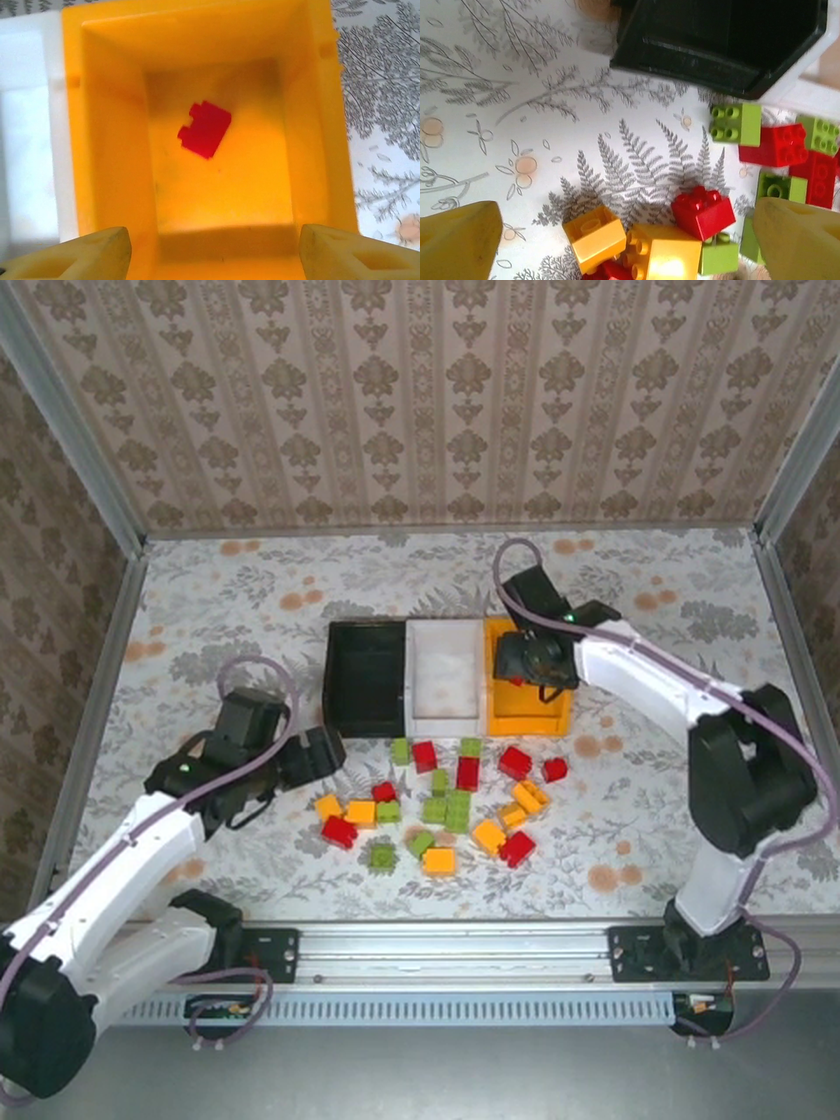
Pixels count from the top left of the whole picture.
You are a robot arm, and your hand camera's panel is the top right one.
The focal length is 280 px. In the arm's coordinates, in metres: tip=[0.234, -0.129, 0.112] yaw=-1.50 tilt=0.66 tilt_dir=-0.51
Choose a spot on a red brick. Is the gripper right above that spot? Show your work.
Red brick: at (704, 211)
Going straight down, the gripper lands at: (568, 174)
Error right in the image ≈ 0.086 m
Error up in the image ≈ -0.026 m
Image right, in the arm's axes = (cos(yaw), sin(yaw)) = (cos(-1.50), sin(-1.50)) = (0.071, -0.997)
Image up, in the arm's axes = (-sin(yaw), cos(yaw)) = (0.997, 0.071)
Move = error right × image right + error up × image up = 0.086 × (0.071, -0.997) + (-0.026) × (0.997, 0.071) = (-0.020, -0.088) m
Goal = tip + move = (0.234, -0.129) + (-0.020, -0.088) = (0.214, -0.217) m
Distance to move = √((-0.020)² + (-0.088)²) = 0.090 m
Lined up (within 0.02 m)? 0.090 ≥ 0.02, so no
